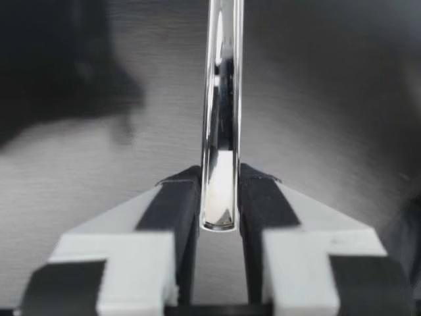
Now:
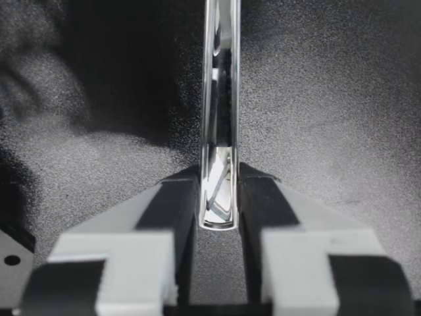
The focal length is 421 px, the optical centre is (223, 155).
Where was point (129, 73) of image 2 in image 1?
out of view
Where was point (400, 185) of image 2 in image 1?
[283, 145]
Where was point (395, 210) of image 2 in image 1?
[288, 168]
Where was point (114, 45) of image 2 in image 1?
out of view
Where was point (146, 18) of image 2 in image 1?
out of view
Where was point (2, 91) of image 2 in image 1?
out of view
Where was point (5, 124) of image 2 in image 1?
out of view
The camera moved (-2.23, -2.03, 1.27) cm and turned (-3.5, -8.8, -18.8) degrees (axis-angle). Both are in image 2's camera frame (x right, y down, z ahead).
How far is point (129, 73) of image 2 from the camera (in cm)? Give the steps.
Match in image 1: out of view, so can't triangulate
Estimated depth: about 15.1 cm
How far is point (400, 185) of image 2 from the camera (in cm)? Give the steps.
Match in image 1: (283, 145)
Lens distortion: small
Without the rotation = (283, 145) rotated by (3.5, 8.8, 18.8) degrees = (354, 150)
Parallax in x = 354 - 400 = -46 px
Pixels from centre = 354 - 223 = 131 px
Depth = (focal length * move right - pixels from centre * move ahead) / parallax = (421 * (-2.23) - 131 * 1.27) / (-46) = (-938.83 - 166.37) / (-46) = -1105.2 / (-46) = 24.0 cm
